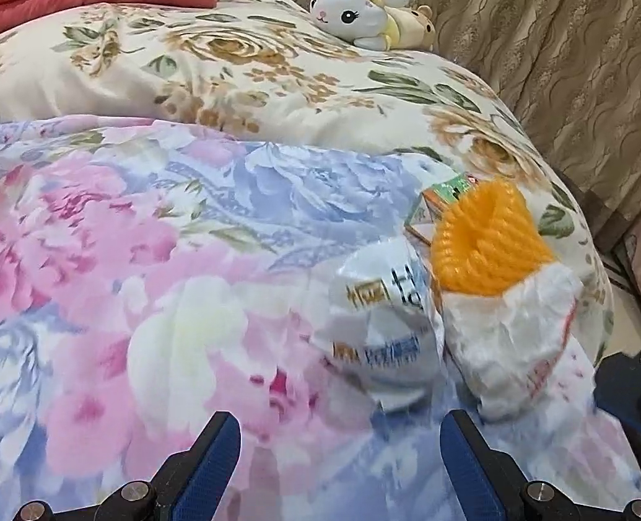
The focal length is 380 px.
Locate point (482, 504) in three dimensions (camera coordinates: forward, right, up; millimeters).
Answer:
(69, 37, -55)

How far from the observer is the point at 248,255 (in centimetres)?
20.5

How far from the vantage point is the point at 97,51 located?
1.216ft

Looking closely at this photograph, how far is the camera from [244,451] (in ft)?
0.424

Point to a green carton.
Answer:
(448, 194)

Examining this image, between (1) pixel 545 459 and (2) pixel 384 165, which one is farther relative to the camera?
(2) pixel 384 165

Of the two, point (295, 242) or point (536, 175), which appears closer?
point (295, 242)

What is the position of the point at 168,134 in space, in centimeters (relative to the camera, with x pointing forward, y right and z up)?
(27.7, -12.0, 10.3)

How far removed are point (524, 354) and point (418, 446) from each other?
6.2cm

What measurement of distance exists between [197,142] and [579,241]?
0.441m

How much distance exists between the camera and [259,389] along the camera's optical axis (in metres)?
0.151

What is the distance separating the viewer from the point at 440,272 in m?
0.196

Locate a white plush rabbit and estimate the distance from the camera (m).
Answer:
[361, 0], 0.583 m

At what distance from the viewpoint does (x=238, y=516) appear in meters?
0.110

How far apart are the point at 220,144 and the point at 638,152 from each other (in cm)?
185.0

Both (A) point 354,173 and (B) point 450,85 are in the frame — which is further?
(B) point 450,85

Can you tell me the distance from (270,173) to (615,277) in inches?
75.78

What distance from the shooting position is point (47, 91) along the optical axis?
35.4 cm

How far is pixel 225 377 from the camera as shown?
0.151 m

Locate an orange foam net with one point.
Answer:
(488,246)
